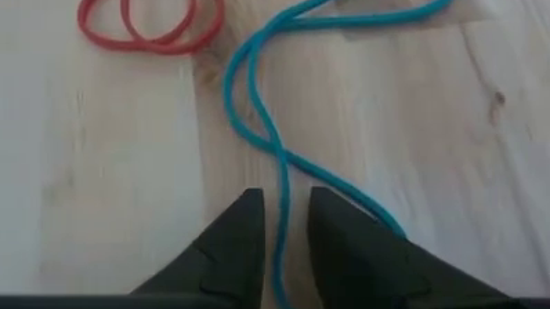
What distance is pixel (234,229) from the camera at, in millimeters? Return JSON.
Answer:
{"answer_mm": 82}
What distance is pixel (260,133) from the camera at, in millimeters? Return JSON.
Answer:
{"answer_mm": 108}
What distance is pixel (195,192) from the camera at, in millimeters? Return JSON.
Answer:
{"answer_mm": 104}
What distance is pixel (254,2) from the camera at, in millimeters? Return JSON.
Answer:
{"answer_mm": 119}
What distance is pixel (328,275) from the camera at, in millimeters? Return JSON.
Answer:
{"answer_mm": 91}
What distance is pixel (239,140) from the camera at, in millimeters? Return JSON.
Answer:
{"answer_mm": 108}
